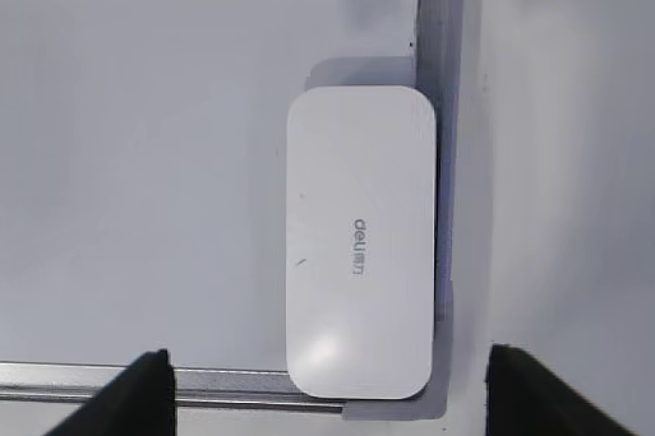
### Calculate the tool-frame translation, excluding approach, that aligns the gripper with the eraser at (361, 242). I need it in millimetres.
right by 16 millimeters; down by 27 millimeters

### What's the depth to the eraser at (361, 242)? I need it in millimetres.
256 millimeters

